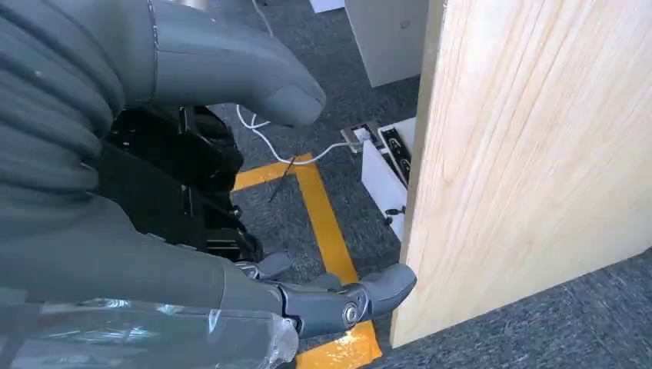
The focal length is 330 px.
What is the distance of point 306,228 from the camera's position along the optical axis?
0.820 meters

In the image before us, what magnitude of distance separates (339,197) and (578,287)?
545 millimetres

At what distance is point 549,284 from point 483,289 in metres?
0.222

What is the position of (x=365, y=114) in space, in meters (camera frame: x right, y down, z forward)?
(0.126, -0.235, 1.073)

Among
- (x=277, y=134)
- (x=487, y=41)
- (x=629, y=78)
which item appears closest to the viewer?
(x=487, y=41)

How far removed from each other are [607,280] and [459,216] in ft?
1.914

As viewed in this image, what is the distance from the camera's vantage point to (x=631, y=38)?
0.709ft

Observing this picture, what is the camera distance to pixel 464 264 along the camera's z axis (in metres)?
0.419

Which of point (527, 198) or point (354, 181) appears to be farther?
point (354, 181)

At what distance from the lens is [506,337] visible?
618mm

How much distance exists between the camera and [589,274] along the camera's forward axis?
679 millimetres

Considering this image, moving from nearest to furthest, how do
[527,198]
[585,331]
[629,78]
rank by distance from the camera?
1. [629,78]
2. [527,198]
3. [585,331]

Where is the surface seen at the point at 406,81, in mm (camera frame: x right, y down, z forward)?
(280, -373, 1168)

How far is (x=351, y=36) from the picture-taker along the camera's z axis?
1.387 metres

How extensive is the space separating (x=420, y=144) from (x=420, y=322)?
416 mm

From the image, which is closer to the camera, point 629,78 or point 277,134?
point 629,78

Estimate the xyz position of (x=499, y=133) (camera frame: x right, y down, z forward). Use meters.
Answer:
(0.128, -0.040, 0.244)

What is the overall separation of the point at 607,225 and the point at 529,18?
1.500 feet

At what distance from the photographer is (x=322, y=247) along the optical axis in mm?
785

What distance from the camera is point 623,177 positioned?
1.232 feet

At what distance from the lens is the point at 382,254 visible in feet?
2.493

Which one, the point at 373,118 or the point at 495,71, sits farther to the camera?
the point at 373,118

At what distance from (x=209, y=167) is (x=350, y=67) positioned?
3.156 feet
